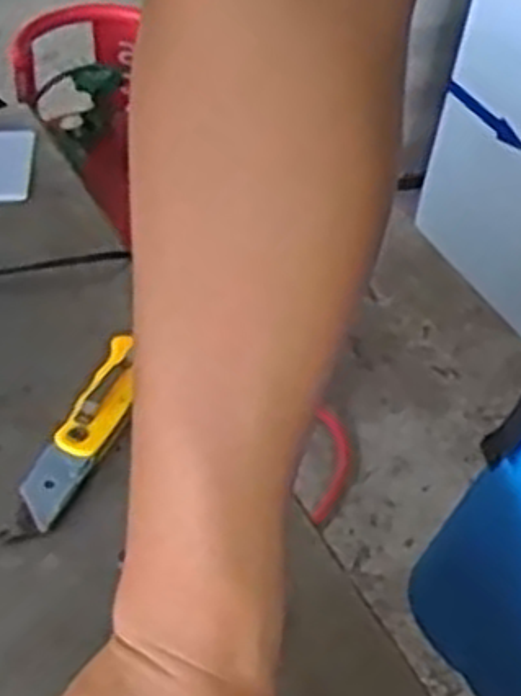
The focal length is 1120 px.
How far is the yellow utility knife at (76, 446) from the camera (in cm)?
60.4
